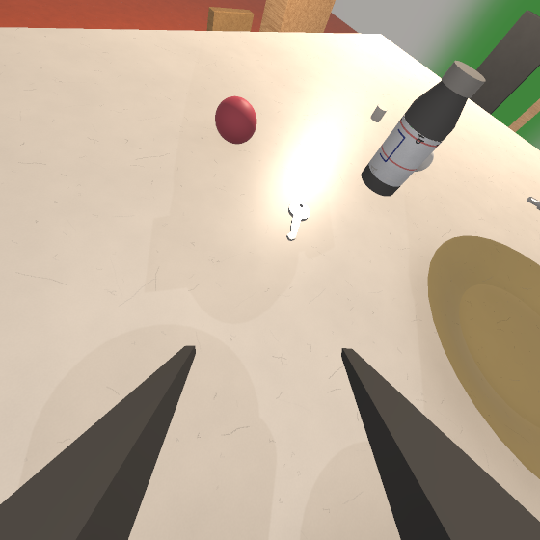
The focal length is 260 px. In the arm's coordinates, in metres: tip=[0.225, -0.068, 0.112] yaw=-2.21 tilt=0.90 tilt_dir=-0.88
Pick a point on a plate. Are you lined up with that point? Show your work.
Plate: pixel (492, 335)
Where the gripper would land if lowered vertically: (246, 369)
Error right in the image ≈ 0.221 m
Error up in the image ≈ 0.045 m
Image right, in the arm's axes = (cos(yaw), sin(yaw)) = (cos(-2.21), sin(-2.21)) = (-0.597, -0.803)
Image up, in the arm's axes = (-sin(yaw), cos(yaw)) = (0.803, -0.597)
Move = error right · image right + error up · image up = 0.221 · (-0.597, -0.803) + 0.045 · (0.803, -0.597) = (-0.096, -0.204) m
Target = tip + move = (0.225, -0.068) + (-0.096, -0.204) = (0.129, -0.272) m
Length of the move = √((-0.096)² + (-0.204)²) = 0.225 m
Lined up (within 0.02 m)? 0.225 ≥ 0.02, so no
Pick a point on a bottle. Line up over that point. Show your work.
Bottle: pixel (421, 129)
Where the gripper would land if lowered vertically: (246, 369)
Error right in the image ≈ 0.132 m
Error up in the image ≈ 0.204 m
Image right, in the arm's axes = (cos(yaw), sin(yaw)) = (cos(-2.21), sin(-2.21)) = (-0.597, -0.803)
Image up, in the arm's axes = (-sin(yaw), cos(yaw)) = (0.803, -0.597)
Move = error right · image right + error up · image up = 0.132 · (-0.597, -0.803) + 0.204 · (0.803, -0.597) = (0.085, -0.228) m
Target = tip + move = (0.225, -0.068) + (0.085, -0.228) = (0.310, -0.296) m
Length of the move = √(0.085² + (-0.228)²) = 0.243 m
Already lined up (within 0.02 m)? 0.243 ≥ 0.02, so no
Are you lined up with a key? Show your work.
Key: pixel (297, 216)
Where the gripper would land if lowered vertically: (246, 369)
Error right in the image ≈ 0.037 m
Error up in the image ≈ 0.132 m
Image right, in the arm's axes = (cos(yaw), sin(yaw)) = (cos(-2.21), sin(-2.21)) = (-0.597, -0.803)
Image up, in the arm's axes = (-sin(yaw), cos(yaw)) = (0.803, -0.597)
Move = error right · image right + error up · image up = 0.037 · (-0.597, -0.803) + 0.132 · (0.803, -0.597) = (0.084, -0.109) m
Target = tip + move = (0.225, -0.068) + (0.084, -0.109) = (0.309, -0.177) m
Length of the move = √(0.084² + (-0.109)²) = 0.138 m
Lined up (within 0.02 m)? 0.138 ≥ 0.02, so no
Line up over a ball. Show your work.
Ball: pixel (235, 120)
Where the gripper would land if lowered vertically: (246, 369)
Error right in the image ≈ -0.030 m
Error up in the image ≈ 0.205 m
Image right, in the arm's axes = (cos(yaw), sin(yaw)) = (cos(-2.21), sin(-2.21)) = (-0.597, -0.803)
Image up, in the arm's axes = (-sin(yaw), cos(yaw)) = (0.803, -0.597)
Move = error right · image right + error up · image up = -0.030 · (-0.597, -0.803) + 0.205 · (0.803, -0.597) = (0.183, -0.098) m
Target = tip + move = (0.225, -0.068) + (0.183, -0.098) = (0.408, -0.166) m
Length of the move = √(0.183² + (-0.098)²) = 0.208 m
Already lined up (within 0.02 m)? 0.208 ≥ 0.02, so no
